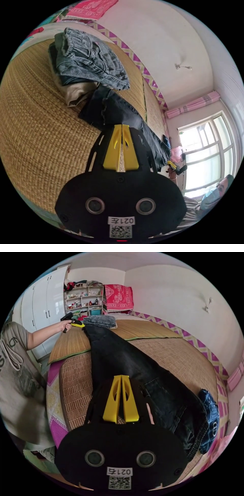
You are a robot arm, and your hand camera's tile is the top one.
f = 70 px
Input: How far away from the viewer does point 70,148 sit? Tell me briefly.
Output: Point 70,148 sits about 163 mm away.
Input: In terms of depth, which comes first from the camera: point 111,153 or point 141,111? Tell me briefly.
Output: Going with point 111,153.
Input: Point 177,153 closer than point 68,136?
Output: no
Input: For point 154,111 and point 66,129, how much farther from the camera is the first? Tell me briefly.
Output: Depth difference is 1016 mm.
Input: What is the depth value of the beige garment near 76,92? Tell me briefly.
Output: Roughly 180 mm from the viewpoint.
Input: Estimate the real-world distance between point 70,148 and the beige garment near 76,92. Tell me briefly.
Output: My estimate is 166 mm.
